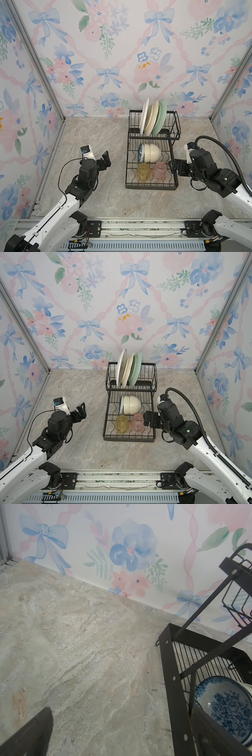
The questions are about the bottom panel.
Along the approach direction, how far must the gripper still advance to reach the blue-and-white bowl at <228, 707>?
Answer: 13.0 centimeters
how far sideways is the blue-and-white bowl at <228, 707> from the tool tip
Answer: 22.1 centimeters to the right
